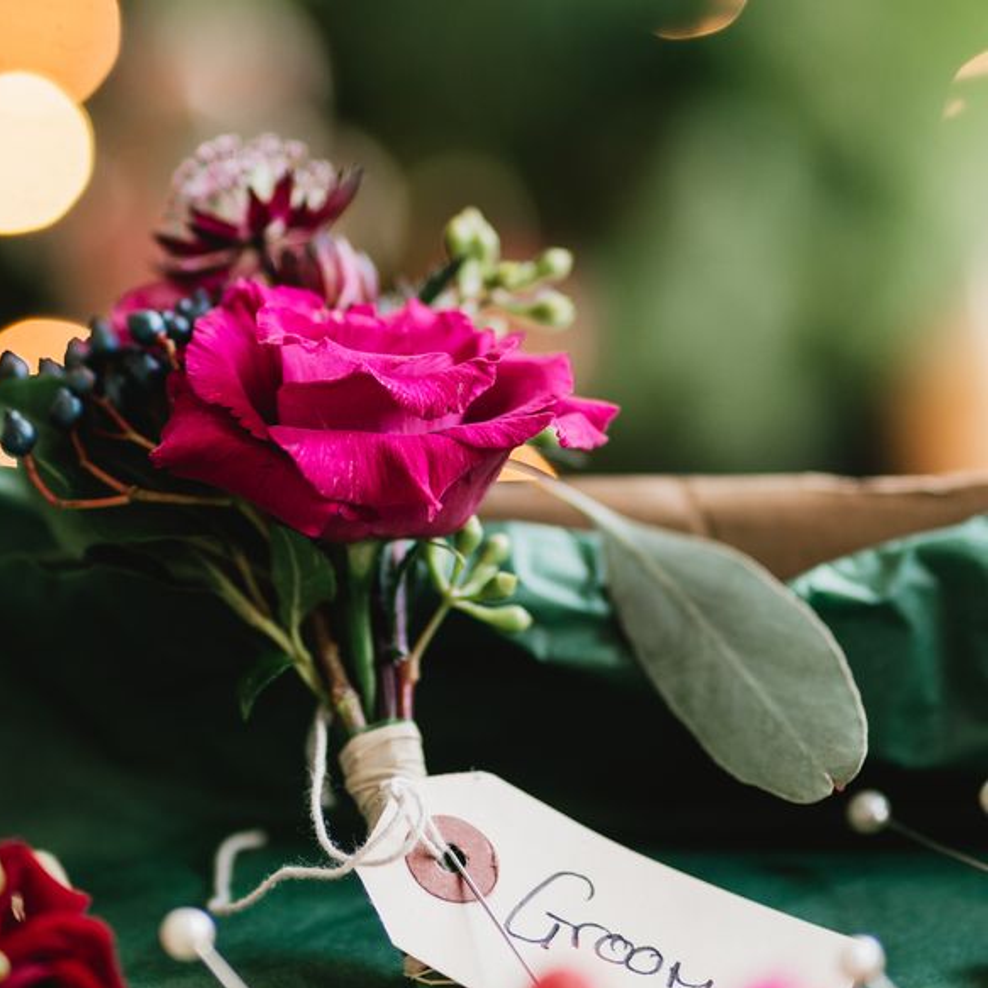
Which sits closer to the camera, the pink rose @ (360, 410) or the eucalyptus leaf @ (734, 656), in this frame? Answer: The pink rose.
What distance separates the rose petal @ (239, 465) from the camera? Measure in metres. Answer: 0.238 m.
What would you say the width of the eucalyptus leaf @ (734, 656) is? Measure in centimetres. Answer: 2.3 cm.
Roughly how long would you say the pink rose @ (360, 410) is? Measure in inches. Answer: 2.0 in.
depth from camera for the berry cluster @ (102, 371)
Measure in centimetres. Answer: 26.4 cm.
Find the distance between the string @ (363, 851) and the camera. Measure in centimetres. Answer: 24.6 cm.
